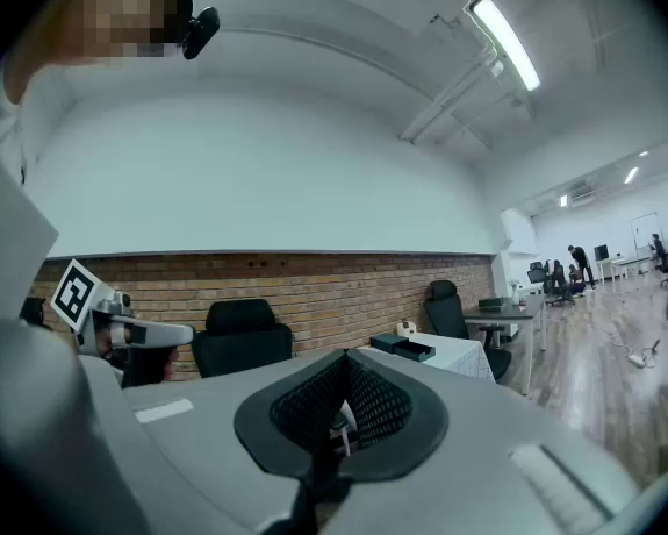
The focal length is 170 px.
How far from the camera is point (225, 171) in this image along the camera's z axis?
0.900m

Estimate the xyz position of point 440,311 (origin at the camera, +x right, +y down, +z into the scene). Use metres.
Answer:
(0.942, 0.392, 1.372)

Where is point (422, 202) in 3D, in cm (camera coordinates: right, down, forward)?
(85.6, -63.1, 152.5)

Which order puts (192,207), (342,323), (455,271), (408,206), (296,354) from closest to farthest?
1. (192,207)
2. (296,354)
3. (342,323)
4. (408,206)
5. (455,271)

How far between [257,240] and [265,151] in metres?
0.632

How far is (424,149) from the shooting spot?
5.863 feet

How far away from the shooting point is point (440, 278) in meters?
1.629

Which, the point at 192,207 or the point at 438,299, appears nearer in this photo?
the point at 192,207

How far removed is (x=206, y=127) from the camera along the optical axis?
866 millimetres

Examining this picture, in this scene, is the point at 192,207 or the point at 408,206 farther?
the point at 408,206

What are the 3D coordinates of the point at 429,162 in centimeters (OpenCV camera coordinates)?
(114.5, -128.3, 175.7)

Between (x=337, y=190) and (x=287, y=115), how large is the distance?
78.2 centimetres

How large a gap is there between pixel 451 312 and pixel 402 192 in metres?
1.198

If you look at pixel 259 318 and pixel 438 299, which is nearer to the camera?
pixel 259 318

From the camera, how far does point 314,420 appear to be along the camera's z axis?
0.074m

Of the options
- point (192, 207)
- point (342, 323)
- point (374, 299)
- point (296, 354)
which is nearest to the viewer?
point (192, 207)

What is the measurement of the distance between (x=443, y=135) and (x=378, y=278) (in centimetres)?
230.2

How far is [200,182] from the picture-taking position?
2.733 ft

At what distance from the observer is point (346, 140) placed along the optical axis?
1.307 m

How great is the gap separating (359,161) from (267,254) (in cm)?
104.7

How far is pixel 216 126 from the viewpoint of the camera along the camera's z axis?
897 millimetres

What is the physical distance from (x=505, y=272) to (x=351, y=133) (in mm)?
2884

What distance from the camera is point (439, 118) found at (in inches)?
51.36
